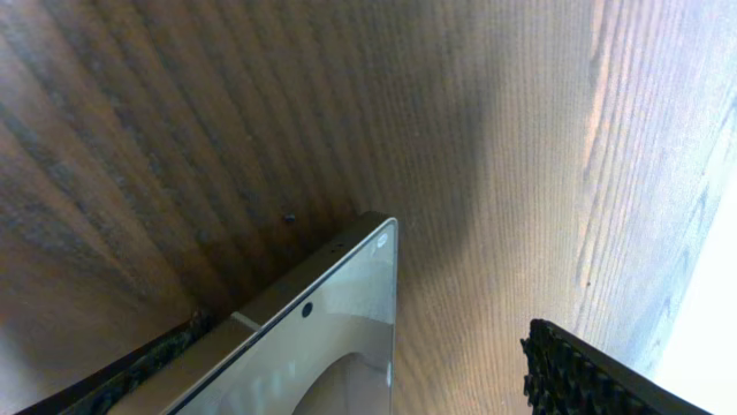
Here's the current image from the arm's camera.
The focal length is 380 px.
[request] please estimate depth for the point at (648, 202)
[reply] 29.3 centimeters or so.
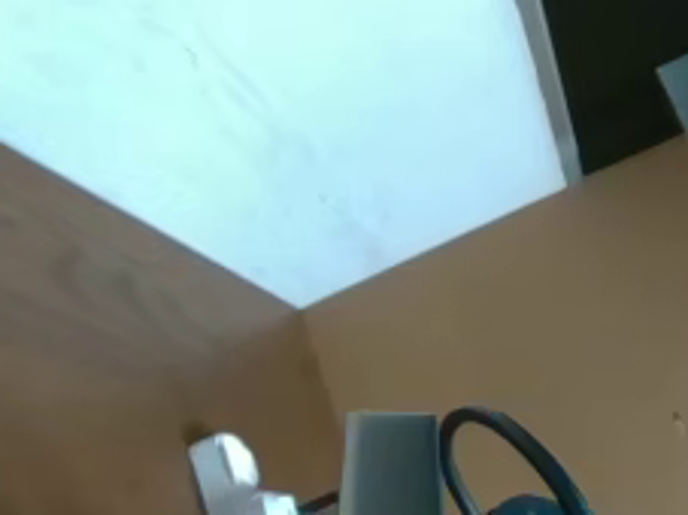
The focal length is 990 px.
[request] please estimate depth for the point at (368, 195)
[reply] 100.6 centimeters or so.
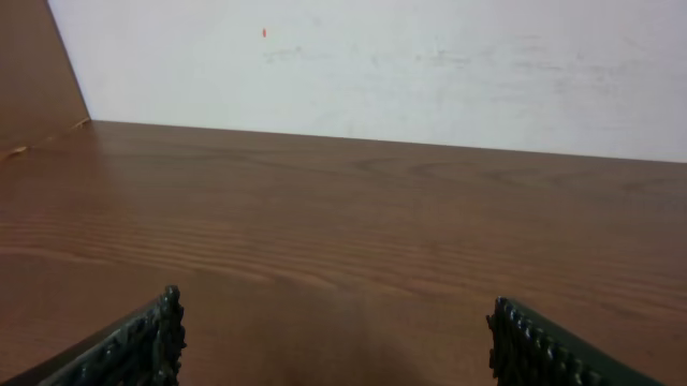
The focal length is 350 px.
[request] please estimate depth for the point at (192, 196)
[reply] 43.8 centimeters or so.
